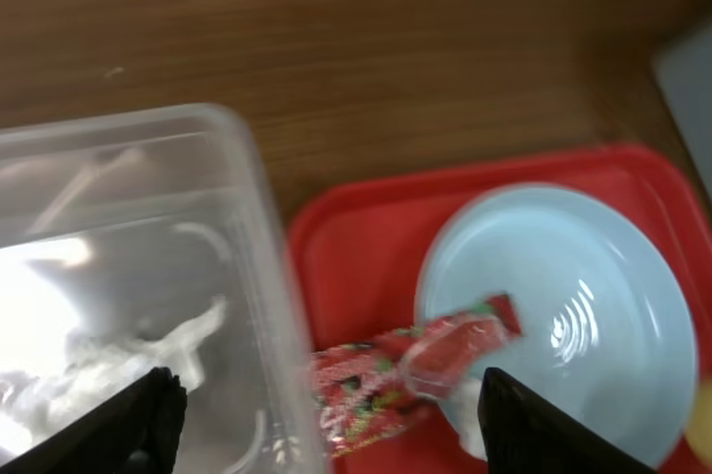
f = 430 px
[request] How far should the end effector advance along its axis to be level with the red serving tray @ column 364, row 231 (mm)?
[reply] roughly 181 mm
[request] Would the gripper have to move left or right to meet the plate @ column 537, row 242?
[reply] right
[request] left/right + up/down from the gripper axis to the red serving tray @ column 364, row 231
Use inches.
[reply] right by 0.8 in, down by 1.8 in
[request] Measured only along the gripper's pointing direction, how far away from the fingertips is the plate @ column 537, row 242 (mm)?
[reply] roughly 190 mm
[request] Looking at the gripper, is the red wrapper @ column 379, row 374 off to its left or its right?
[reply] right
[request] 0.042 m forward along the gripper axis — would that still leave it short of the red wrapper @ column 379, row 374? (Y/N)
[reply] Y
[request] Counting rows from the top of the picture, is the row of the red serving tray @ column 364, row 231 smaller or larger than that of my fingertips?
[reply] smaller
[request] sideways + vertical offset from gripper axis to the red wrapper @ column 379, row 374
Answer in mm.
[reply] right by 26 mm, down by 92 mm
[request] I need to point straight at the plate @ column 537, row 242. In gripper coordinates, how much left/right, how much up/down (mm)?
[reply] right by 141 mm, down by 59 mm
